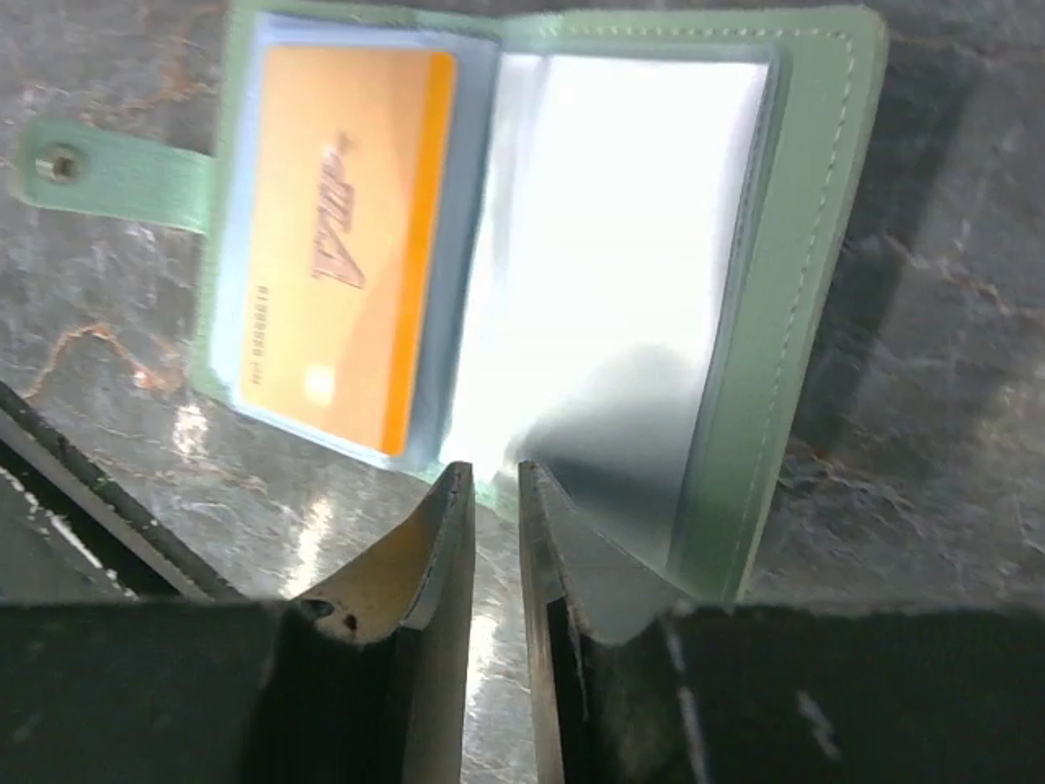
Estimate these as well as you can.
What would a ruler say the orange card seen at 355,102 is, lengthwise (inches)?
I'd put the orange card seen at 355,102 at 3.4 in.
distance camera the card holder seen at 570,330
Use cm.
The card holder seen at 570,330 sits about 14.5 cm away.
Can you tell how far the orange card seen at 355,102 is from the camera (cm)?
Maybe 15.1 cm.
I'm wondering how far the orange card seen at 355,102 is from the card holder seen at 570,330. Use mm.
Around 68 mm.
